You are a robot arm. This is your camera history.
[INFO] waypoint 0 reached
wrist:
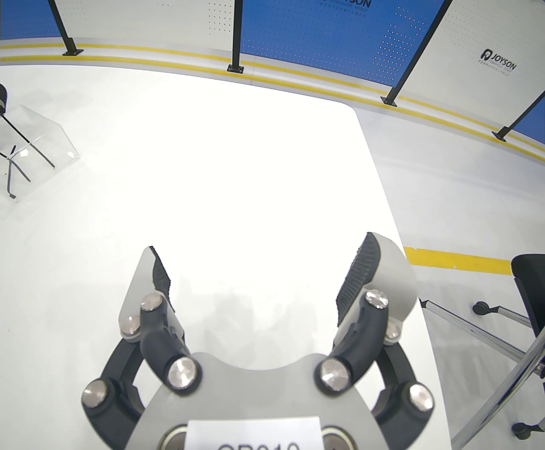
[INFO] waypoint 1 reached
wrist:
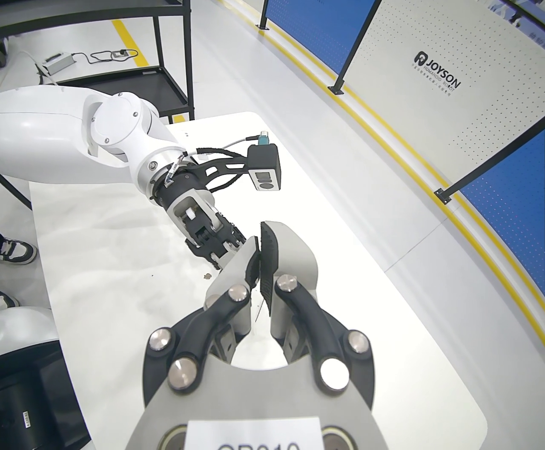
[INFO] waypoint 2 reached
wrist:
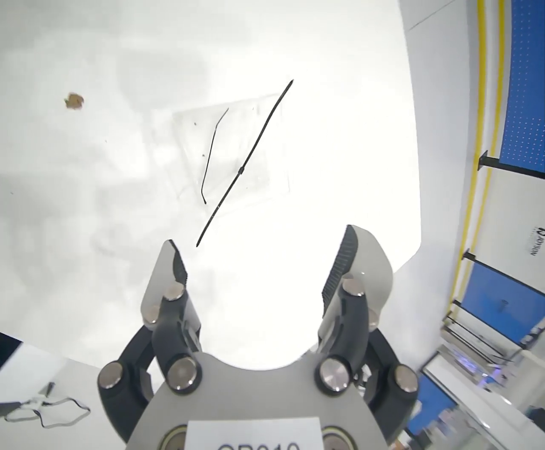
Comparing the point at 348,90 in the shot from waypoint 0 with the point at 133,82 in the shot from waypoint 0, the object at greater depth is the point at 348,90 in the shot from waypoint 0.
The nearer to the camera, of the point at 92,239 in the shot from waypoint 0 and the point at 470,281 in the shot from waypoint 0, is the point at 92,239 in the shot from waypoint 0.
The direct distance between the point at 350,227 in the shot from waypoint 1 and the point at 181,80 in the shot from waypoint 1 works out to 185.3 cm.
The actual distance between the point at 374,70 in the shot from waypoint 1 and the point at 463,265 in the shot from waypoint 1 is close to 183.0 cm.
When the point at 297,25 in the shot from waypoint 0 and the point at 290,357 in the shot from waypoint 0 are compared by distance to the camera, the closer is the point at 290,357 in the shot from waypoint 0.
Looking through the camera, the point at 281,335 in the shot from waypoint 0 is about 17.4 cm away.
